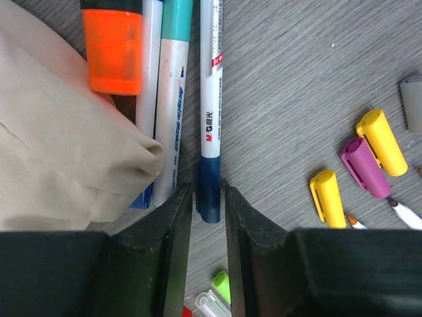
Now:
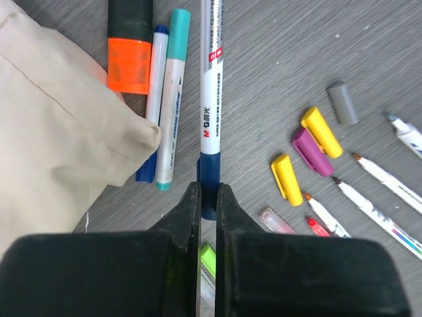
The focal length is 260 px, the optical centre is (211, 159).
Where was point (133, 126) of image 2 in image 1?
[123, 153]
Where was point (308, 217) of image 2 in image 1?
hidden
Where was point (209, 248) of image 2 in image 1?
[225, 276]
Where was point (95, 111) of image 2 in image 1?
[62, 137]
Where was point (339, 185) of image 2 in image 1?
[394, 207]
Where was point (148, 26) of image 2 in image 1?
out of view
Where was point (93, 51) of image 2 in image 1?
[63, 26]
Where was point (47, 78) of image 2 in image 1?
out of view
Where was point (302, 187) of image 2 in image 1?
[346, 206]
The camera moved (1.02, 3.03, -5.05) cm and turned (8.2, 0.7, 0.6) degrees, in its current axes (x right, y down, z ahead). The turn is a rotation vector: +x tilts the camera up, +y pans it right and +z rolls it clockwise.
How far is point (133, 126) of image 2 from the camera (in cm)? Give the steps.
Match in image 1: (123, 153)
Lens distortion: small
Without the rotation = (123, 153) rotated by (-8.2, -0.7, -0.6) degrees = (119, 191)
Parallax in y = 191 - 126 = 65 px
Pixels from centre = 191 - 159 = 32 px
Depth = (focal length * move down - pixels from centre * move ahead) / parallax = (260 * 3.03 - 32 * (-5.05)) / 65 = (787.8 - (-161.6)) / 65 = 949.4 / 65 = 14.6 cm
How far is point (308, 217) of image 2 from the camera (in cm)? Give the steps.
Match in image 1: hidden, so can't triangulate
Depth by eye: about 21.5 cm
